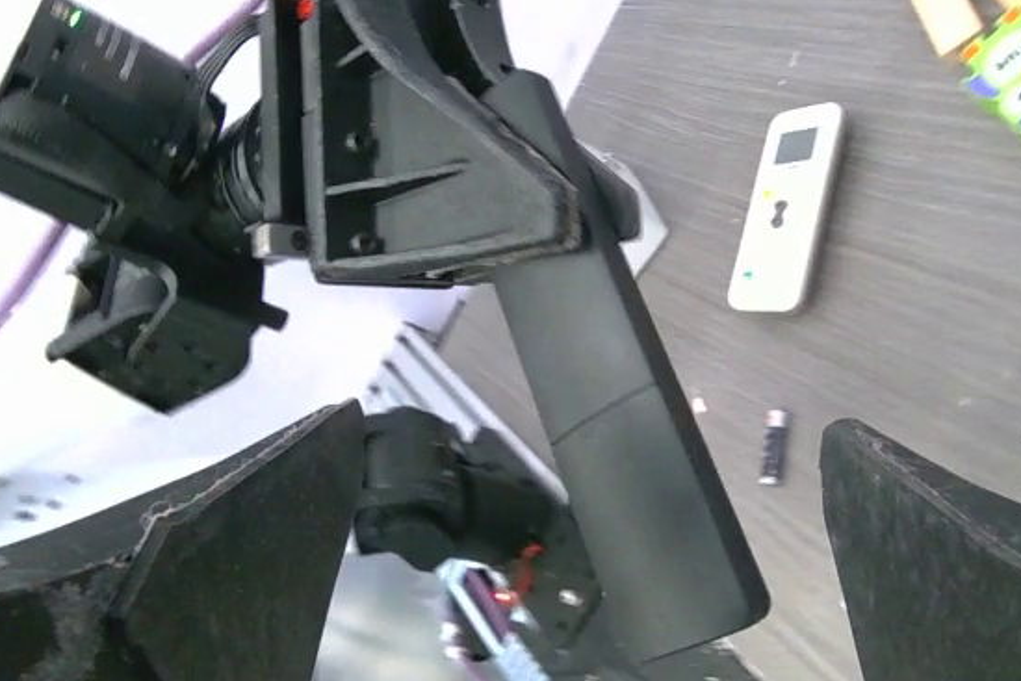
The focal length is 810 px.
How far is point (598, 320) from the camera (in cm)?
18.4
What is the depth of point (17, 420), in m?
0.35
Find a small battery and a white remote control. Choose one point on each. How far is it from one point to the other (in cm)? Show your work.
Small battery: at (771, 468), depth: about 44.3 cm
White remote control: at (799, 164), depth: about 47.5 cm
Gap in the image plane: about 17.7 cm
Depth gap = 47.5 - 44.3 = 3.2 cm
Total distance = sqrt(gap in the image plane^2 + depth gap^2) = sqrt(17.7^2 + 3.2^2) = 18.0 cm
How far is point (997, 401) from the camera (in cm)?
36.9
